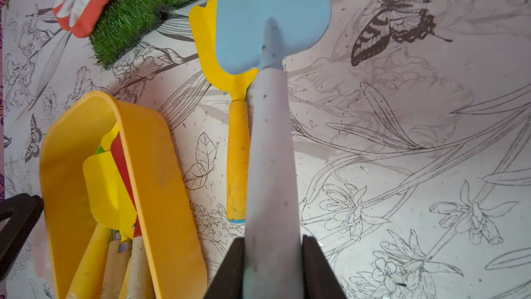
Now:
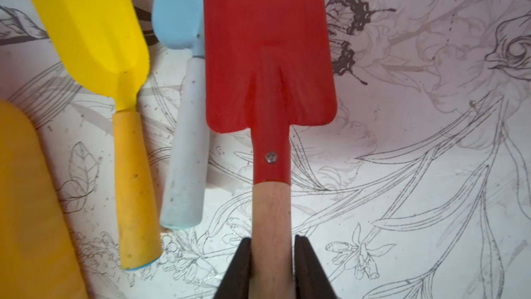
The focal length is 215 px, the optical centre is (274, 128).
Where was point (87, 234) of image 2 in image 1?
[206, 206]
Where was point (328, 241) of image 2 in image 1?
[432, 202]
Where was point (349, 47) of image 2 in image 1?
[428, 12]
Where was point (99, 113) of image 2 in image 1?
[218, 108]
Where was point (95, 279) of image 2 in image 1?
[211, 246]
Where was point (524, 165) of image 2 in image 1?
out of view
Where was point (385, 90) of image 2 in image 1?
[474, 42]
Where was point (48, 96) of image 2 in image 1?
[184, 102]
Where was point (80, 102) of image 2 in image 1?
[205, 102]
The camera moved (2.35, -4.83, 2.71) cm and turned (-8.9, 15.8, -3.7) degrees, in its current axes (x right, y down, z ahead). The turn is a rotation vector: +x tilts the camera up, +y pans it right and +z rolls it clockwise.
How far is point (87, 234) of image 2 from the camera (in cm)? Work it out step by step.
Same point in image 1: (206, 206)
Lens distortion: small, but non-square pixels can throw off triangulation
Estimated depth ~ 18.7 cm
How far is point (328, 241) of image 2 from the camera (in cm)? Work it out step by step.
Same point in image 1: (432, 202)
Lens distortion: small, but non-square pixels can throw off triangulation
Estimated depth ~ 15.7 cm
